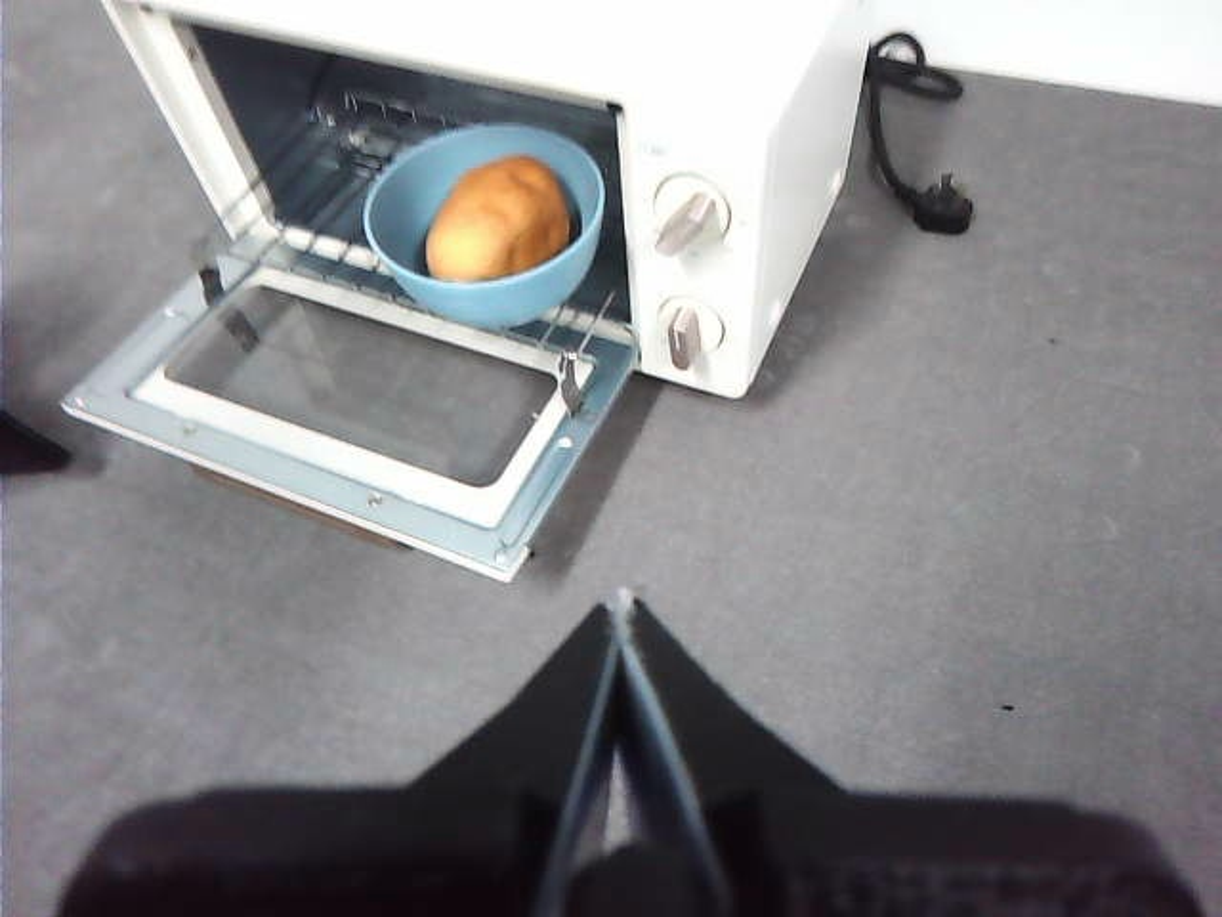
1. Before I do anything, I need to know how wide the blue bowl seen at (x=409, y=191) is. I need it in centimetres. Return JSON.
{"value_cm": 12.1}
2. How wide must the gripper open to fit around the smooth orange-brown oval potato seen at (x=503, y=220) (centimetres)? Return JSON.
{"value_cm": 7.0}
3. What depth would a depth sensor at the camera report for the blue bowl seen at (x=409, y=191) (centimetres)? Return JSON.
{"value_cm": 45.4}
